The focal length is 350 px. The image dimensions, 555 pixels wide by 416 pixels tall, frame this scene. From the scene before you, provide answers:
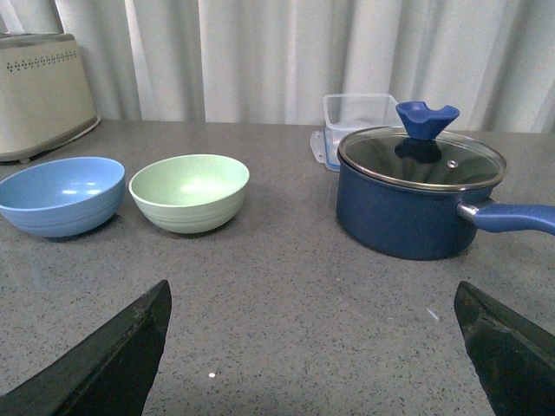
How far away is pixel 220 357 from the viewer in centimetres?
25.7

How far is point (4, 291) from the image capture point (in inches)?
12.45

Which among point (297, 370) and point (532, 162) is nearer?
point (297, 370)

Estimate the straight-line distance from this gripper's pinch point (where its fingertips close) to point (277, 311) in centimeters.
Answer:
20.5

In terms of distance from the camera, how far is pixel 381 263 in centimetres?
35.1

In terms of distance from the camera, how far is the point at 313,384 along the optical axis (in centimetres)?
23.9

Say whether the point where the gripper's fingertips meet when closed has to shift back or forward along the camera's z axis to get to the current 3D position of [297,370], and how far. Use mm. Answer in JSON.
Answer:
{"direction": "forward", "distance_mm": 147}

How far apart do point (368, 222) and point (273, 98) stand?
48.8 cm

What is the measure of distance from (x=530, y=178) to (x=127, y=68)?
79.7 cm

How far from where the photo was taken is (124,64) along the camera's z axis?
74.6cm

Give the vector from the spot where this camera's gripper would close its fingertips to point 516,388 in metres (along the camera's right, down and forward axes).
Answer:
(0.046, 0.018, -0.023)

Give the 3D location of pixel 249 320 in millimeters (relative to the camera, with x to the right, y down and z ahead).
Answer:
(-24, 90, 287)

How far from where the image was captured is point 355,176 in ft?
1.142

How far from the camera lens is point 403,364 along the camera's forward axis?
9.92 inches

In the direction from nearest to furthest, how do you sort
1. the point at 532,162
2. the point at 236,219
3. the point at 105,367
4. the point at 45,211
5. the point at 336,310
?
1. the point at 105,367
2. the point at 336,310
3. the point at 45,211
4. the point at 236,219
5. the point at 532,162

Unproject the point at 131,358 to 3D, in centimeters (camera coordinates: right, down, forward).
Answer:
(-3.3, 3.3, 7.7)

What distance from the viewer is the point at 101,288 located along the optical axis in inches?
12.61

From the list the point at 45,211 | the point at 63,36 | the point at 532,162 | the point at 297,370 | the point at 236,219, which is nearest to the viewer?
the point at 297,370

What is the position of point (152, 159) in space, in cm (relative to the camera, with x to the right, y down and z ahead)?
(-21.7, -9.2, 59.5)

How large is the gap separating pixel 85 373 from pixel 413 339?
0.261 m

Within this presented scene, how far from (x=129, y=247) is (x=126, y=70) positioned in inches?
21.39

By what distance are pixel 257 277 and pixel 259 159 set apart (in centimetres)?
29.9

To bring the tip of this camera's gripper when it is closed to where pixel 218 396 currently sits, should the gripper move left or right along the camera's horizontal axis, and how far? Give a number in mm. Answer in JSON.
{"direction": "left", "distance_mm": 48}

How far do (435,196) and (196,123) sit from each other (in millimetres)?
588

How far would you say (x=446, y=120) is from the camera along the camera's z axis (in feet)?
1.081

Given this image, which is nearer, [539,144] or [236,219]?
[236,219]

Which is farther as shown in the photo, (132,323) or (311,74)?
(311,74)
